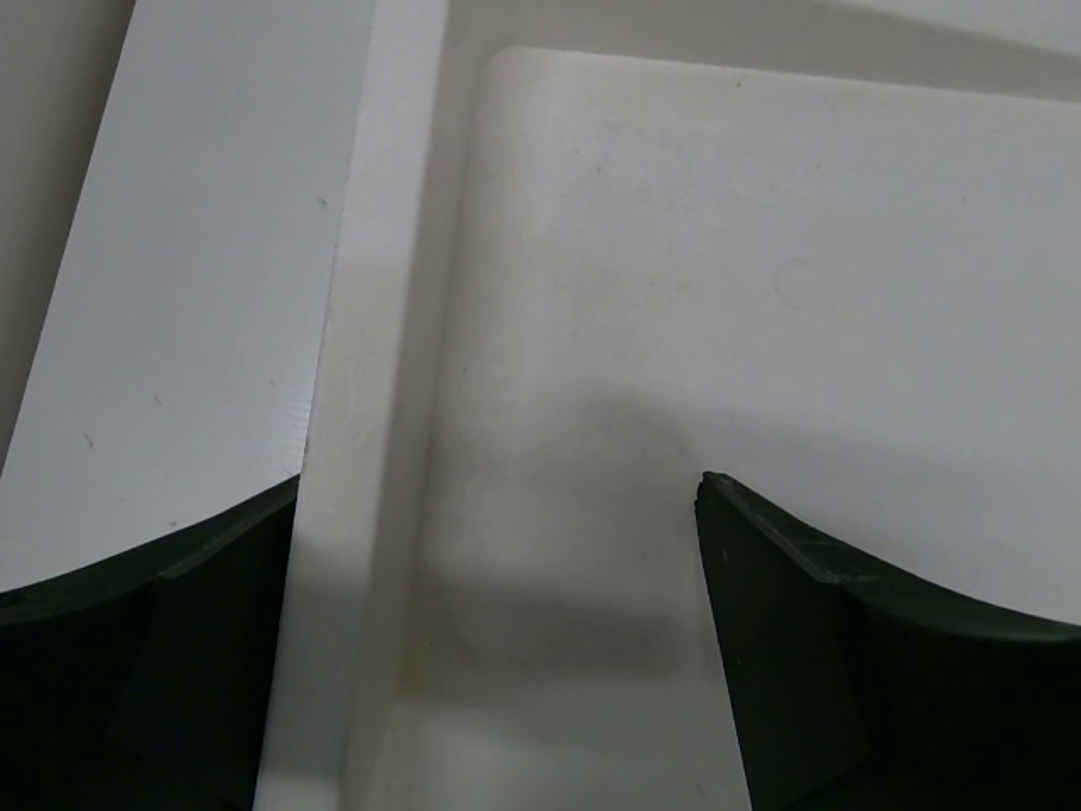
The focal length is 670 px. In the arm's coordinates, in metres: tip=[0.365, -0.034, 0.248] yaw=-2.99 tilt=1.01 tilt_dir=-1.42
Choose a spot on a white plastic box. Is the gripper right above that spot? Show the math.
White plastic box: pixel (760, 240)
Going straight down, the gripper lands at: (513, 485)
Error right in the image ~ 0.056 m
Error up in the image ~ 0.055 m
Image right, in the arm's axes = (cos(yaw), sin(yaw)) = (cos(-2.99), sin(-2.99)) = (-0.989, -0.151)
Image up, in the arm's axes = (-sin(yaw), cos(yaw)) = (0.151, -0.989)
Move = error right * image right + error up * image up = 0.056 * (-0.989, -0.151) + 0.055 * (0.151, -0.989) = (-0.047, -0.063) m
New position = tip + move = (0.365, -0.034) + (-0.047, -0.063) = (0.318, -0.097) m
Length of the move = sqrt((-0.047)**2 + (-0.063)**2) = 0.079 m
Lined up (within 0.02 m)? 0.079 >= 0.02, so no
